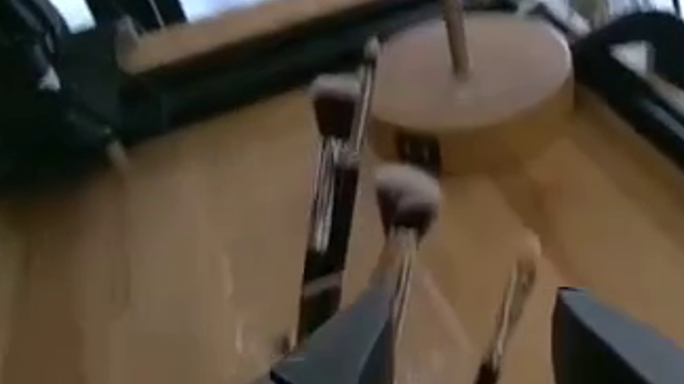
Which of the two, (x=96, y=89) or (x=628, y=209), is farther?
(x=96, y=89)

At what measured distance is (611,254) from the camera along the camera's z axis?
0.33 metres

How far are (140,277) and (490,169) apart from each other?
20.9 cm

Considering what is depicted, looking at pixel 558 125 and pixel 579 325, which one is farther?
pixel 558 125

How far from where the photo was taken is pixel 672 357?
0.07 metres

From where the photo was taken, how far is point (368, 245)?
37.2 centimetres

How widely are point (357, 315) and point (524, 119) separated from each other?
319 mm

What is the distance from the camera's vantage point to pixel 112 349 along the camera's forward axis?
36.3 centimetres

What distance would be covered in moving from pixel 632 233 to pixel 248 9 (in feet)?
1.37

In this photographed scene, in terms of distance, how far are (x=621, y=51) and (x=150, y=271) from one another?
1.054ft

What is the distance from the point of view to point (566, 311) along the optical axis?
9.5 cm

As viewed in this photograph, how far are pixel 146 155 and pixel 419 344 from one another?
271mm

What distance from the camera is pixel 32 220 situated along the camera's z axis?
1.539 ft

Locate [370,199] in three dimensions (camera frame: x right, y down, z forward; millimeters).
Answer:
(18, 4, 401)

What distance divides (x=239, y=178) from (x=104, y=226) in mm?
88

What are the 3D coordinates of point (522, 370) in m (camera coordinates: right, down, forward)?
(0.079, 0.078, 0.291)

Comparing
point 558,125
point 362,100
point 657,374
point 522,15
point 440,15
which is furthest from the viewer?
point 440,15

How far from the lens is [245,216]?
0.42 metres

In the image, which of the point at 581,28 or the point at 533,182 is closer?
the point at 533,182

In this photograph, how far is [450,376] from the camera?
0.30 m

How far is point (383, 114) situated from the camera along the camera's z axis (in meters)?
0.41

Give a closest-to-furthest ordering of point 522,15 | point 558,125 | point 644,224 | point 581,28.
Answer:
1. point 644,224
2. point 558,125
3. point 581,28
4. point 522,15

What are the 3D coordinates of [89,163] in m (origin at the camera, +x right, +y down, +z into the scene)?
(-0.176, -0.020, 0.505)
